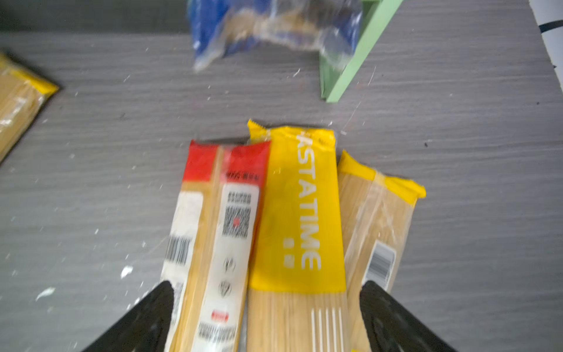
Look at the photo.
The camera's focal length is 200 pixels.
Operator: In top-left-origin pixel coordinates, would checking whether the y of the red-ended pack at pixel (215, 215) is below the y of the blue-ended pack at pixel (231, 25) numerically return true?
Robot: No
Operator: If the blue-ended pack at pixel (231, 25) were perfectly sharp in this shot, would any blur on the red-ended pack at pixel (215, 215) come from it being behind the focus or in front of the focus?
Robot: Behind the focus
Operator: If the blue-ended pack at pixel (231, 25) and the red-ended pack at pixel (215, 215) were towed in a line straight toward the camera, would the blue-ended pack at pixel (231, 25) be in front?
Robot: Yes
